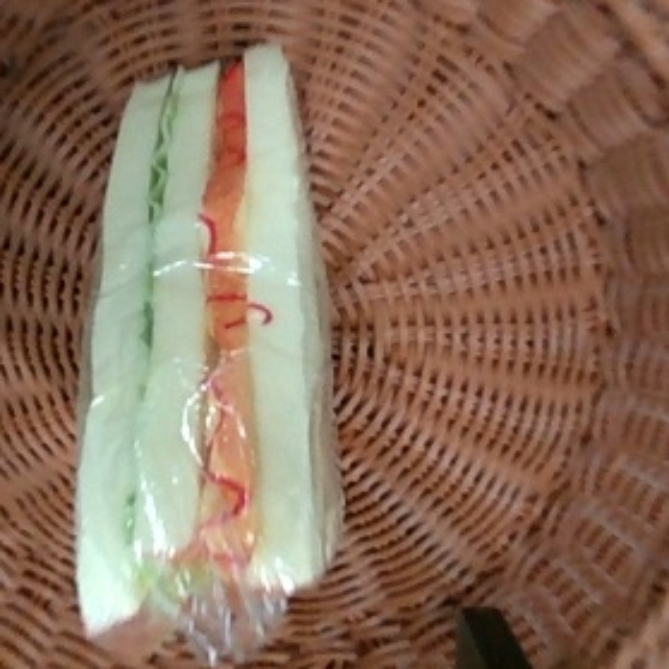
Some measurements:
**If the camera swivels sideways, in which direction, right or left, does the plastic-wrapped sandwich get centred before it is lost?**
Left.

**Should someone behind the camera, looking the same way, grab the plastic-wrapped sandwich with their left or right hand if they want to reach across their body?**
Right.

